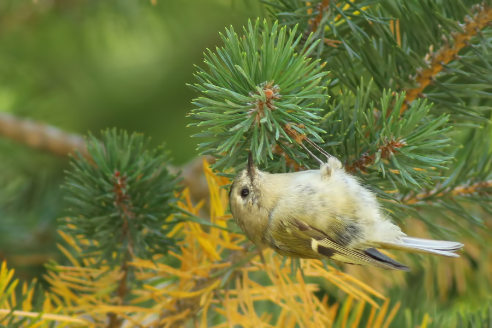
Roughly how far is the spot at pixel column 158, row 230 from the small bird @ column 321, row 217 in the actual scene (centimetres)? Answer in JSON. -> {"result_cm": 6.1}
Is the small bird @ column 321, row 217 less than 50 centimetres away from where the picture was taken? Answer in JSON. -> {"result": true}
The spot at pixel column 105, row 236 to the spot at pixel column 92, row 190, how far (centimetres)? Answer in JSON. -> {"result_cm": 1.7}
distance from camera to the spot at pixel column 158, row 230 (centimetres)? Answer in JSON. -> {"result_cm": 26.0}
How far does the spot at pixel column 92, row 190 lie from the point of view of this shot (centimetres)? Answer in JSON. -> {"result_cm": 25.4}
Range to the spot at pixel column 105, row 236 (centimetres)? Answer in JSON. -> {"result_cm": 25.7}
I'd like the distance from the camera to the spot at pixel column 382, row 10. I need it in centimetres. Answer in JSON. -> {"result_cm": 24.6}
